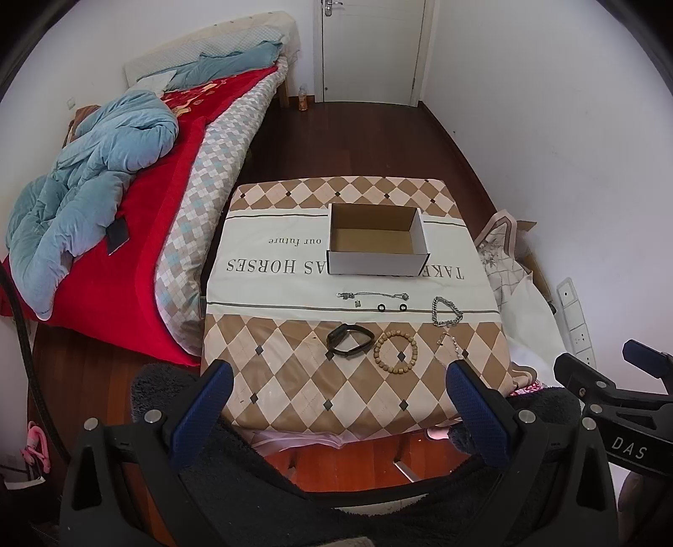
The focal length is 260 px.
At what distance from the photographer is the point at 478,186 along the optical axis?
1.251 metres

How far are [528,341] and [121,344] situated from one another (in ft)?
4.242

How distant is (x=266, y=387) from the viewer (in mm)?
383

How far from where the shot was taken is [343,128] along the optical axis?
63.11 inches

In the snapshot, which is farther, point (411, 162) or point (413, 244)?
point (411, 162)

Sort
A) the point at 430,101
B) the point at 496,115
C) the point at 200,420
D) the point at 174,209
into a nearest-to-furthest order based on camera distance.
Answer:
1. the point at 200,420
2. the point at 174,209
3. the point at 496,115
4. the point at 430,101

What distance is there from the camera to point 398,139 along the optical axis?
1548 millimetres

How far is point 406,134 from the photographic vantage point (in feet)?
5.257

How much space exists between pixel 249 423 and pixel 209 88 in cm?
174.8

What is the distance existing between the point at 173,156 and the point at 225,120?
29.8 centimetres

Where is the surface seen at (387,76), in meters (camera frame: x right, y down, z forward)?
(0.422, -1.784, 1.641)

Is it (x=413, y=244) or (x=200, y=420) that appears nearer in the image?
(x=200, y=420)

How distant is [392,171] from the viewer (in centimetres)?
135.0

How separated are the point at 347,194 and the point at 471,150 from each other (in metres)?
1.189

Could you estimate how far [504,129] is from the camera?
90.1 centimetres

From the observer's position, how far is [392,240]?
0.530 m

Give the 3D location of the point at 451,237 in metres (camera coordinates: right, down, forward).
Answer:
(0.257, -0.109, 0.542)
